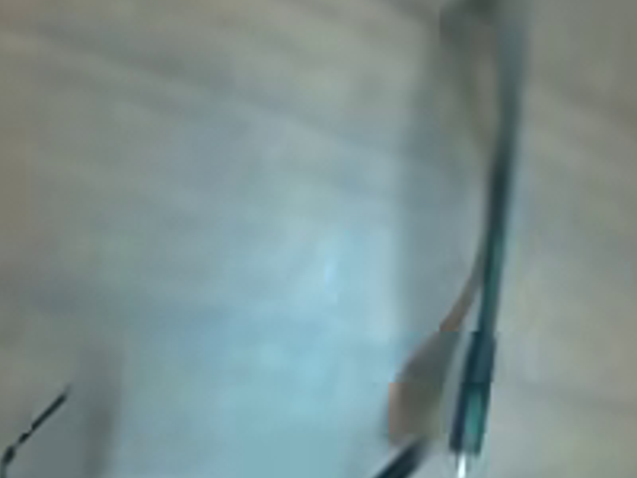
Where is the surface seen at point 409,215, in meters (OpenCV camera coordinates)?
(0.028, -0.007, 0.312)

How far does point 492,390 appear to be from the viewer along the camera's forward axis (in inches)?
13.85

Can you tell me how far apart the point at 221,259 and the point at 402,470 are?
104mm

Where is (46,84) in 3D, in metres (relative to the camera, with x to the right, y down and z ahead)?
(-0.059, -0.034, 0.236)

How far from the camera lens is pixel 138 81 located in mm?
249

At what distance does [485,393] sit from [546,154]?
8.4 centimetres

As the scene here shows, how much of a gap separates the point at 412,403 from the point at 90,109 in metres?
0.144

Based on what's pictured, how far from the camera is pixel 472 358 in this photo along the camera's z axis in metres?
0.343

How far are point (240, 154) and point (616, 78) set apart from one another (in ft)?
0.526

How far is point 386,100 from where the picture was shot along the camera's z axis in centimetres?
29.8

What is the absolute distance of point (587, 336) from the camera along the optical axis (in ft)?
1.248

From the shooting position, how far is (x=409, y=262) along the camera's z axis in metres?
0.316

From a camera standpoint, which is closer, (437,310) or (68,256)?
(68,256)

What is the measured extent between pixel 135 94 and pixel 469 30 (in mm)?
113

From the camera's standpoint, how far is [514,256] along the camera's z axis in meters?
0.345

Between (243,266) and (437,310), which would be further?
(437,310)

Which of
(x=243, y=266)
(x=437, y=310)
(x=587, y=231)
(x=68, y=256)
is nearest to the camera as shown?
(x=68, y=256)

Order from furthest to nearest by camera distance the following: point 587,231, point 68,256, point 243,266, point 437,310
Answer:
point 587,231, point 437,310, point 243,266, point 68,256

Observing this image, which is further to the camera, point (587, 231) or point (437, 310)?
point (587, 231)

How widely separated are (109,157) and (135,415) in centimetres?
6.6

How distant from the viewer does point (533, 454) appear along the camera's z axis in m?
0.373

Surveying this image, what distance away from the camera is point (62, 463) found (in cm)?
25.8

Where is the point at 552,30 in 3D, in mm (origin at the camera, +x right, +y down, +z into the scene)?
(78, -70, 336)
